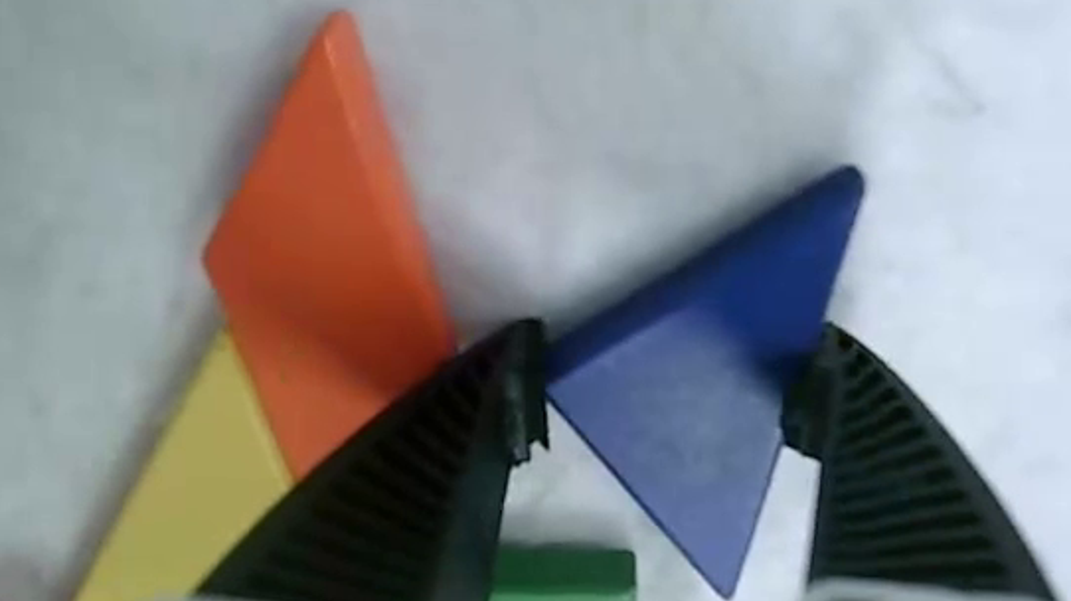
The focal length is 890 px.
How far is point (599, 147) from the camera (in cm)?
10.7
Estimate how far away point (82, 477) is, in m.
0.131
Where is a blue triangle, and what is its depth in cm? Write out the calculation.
Position in the image: (668, 382)
Opposite edges: (595, 318), (787, 382)
Apparent size = √((787 - 595)² + (382 - 318)²) = 202 px
Actual size ≈ 2.6 cm
Distance from the camera = focal length × actual size / apparent size = 890 × 2.6 / 202 = 11.5 cm
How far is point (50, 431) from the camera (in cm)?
12.8
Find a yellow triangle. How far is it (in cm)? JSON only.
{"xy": [216, 473], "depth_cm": 12.0}
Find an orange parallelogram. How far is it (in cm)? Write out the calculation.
Position in the image: (317, 259)
Opposite edges: (212, 280), (413, 214)
Apparent size = √((413 - 212)² + (280 - 214)²) = 212 px
Actual size ≈ 2.5 cm
Distance from the camera = focal length × actual size / apparent size = 890 × 2.5 / 212 = 10.5 cm
